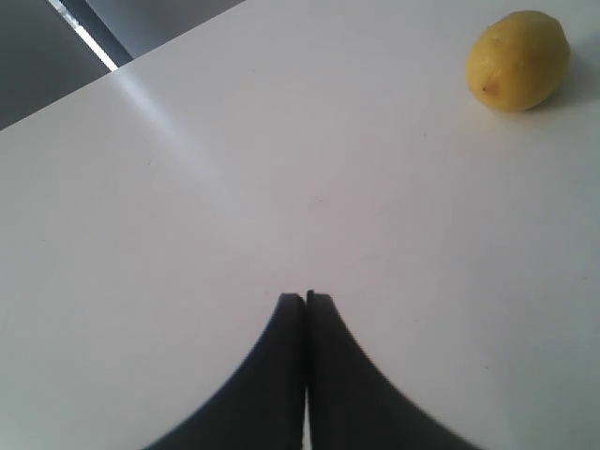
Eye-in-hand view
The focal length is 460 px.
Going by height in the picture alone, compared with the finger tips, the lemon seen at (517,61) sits higher.
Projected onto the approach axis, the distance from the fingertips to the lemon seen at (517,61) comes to 18 centimetres.
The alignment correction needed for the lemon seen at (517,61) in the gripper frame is 12 centimetres to the right and 5 centimetres up.
